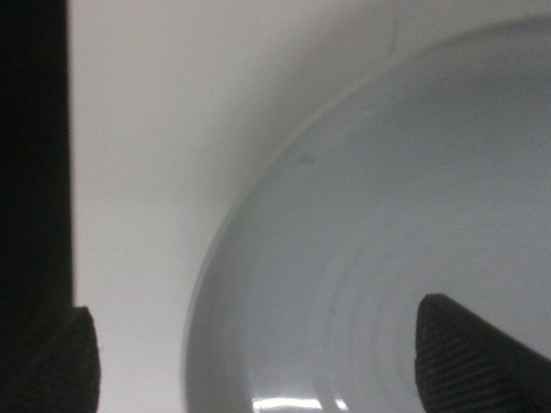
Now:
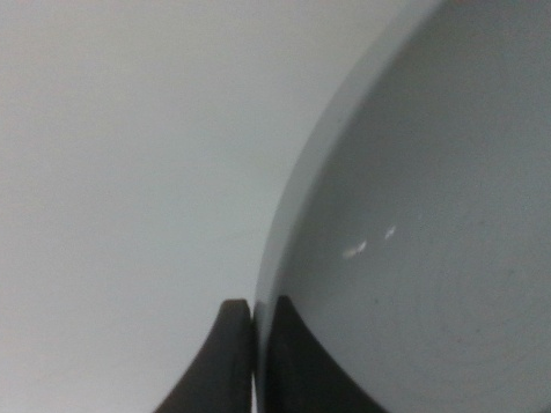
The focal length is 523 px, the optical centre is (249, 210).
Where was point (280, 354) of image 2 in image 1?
on the gripper
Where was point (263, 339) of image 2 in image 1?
on the gripper
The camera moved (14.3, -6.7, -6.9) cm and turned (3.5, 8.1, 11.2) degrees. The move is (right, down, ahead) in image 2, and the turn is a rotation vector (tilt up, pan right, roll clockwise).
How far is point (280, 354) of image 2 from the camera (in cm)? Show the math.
Same point in image 1: it moves with the camera, so can't triangulate
Estimated depth: about 9.2 cm
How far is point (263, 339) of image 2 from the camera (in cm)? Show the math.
Same point in image 1: it moves with the camera, so can't triangulate
Estimated depth: about 11.1 cm
